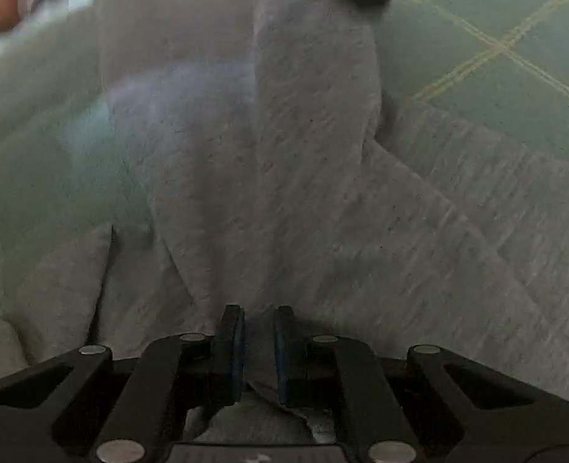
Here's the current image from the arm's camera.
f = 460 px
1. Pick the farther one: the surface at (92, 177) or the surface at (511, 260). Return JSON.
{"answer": "surface at (92, 177)"}
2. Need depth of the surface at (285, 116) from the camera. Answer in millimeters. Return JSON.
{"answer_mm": 194}
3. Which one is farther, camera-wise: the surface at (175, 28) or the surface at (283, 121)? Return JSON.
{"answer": "surface at (175, 28)"}
